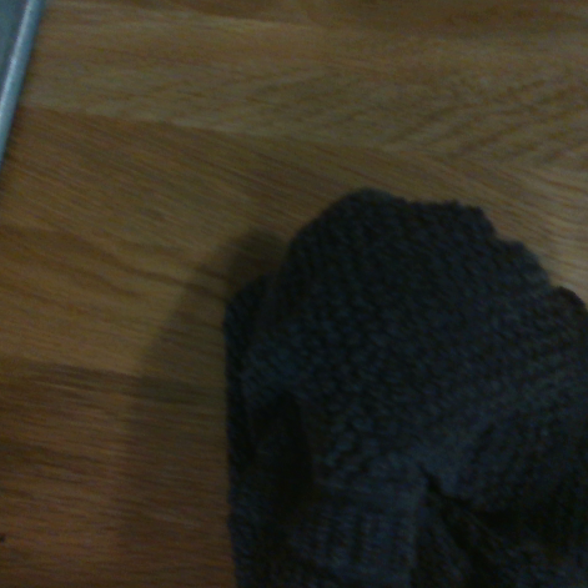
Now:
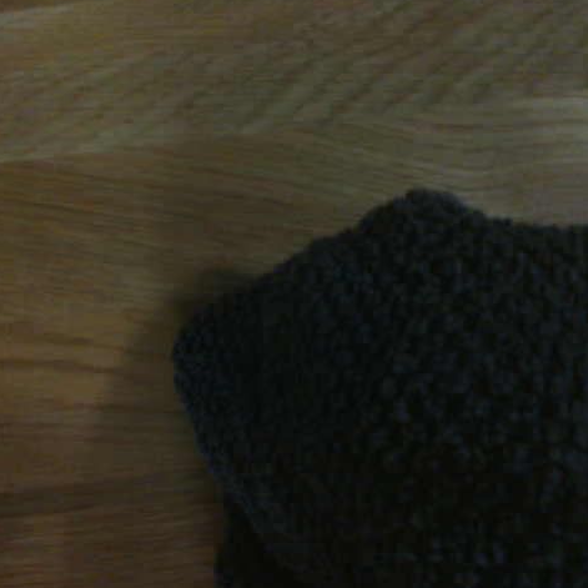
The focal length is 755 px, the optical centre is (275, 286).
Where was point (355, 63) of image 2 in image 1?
[489, 117]
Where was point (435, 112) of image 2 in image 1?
[545, 170]
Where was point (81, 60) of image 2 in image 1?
[274, 66]
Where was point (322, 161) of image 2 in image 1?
[445, 186]
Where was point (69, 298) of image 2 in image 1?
[217, 240]
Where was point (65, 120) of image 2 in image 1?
[250, 107]
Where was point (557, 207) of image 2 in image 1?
out of view
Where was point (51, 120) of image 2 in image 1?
[239, 104]
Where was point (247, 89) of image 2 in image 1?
[398, 117]
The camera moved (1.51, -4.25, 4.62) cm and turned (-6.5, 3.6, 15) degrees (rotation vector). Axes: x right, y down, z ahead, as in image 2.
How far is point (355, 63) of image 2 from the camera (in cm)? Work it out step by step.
In image 1: (489, 117)
Lens distortion: small
With the camera's turn undone = (489, 117) rotated by (6.5, -3.6, -15) degrees = (383, -17)
Parallax in y = -17 - 63 = -80 px
Pixels from centre = -17 - 286 = -303 px
Depth = (focal length * move down - pixels from centre * move ahead) / parallax = (755 * (-4.25) - (-303) * 4.62) / (-80) = (-3208.75 - (-1399.86)) / (-80) = -1808.89 / (-80) = 22.6 cm
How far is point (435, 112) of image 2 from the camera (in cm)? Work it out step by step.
In image 1: (545, 170)
Lens distortion: small
With the camera's turn undone = (545, 170) rotated by (6.5, -3.6, -15) degrees = (450, 23)
Parallax in y = 23 - 112 = -89 px
Pixels from centre = 23 - 286 = -263 px
Depth = (focal length * move down - pixels from centre * move ahead) / parallax = (755 * (-4.25) - (-263) * 4.62) / (-89) = (-3208.75 - (-1215.06)) / (-89) = -1993.69 / (-89) = 22.4 cm
